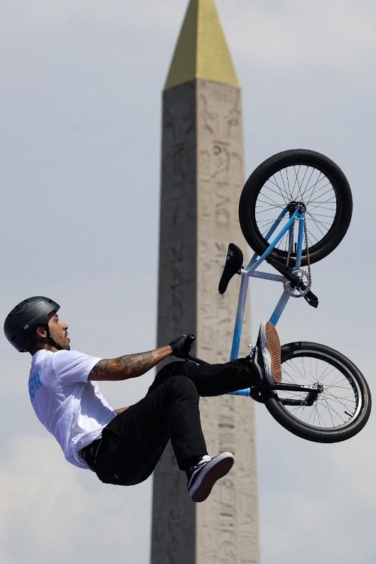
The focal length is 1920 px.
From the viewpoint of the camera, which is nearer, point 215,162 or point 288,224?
point 288,224

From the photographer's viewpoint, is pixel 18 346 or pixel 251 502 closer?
pixel 18 346

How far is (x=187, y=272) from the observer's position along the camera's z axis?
94.8 feet

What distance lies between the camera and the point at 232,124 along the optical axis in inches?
1196

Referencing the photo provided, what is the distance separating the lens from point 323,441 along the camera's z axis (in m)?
13.2

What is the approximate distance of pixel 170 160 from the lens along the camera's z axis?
30181 mm

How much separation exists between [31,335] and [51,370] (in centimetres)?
40

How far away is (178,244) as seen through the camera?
29.3m

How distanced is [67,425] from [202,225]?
16741 millimetres

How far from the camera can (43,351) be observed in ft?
41.0

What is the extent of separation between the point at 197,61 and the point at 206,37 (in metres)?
1.52

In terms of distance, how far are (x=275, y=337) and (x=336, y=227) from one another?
59.9 inches

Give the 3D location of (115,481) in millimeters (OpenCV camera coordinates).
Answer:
(-468, 1286, 12409)

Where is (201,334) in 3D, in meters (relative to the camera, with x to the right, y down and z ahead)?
(0.20, 0.79, 29.09)

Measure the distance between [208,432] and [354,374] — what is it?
15290 millimetres

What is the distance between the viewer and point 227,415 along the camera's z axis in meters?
29.5

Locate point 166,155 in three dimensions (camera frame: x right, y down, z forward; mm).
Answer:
(-337, -2003, 30290)

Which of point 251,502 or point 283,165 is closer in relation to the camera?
point 283,165

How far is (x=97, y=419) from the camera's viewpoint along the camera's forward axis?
490 inches

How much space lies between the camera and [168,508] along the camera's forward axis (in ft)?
97.1

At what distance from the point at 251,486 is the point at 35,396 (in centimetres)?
1848
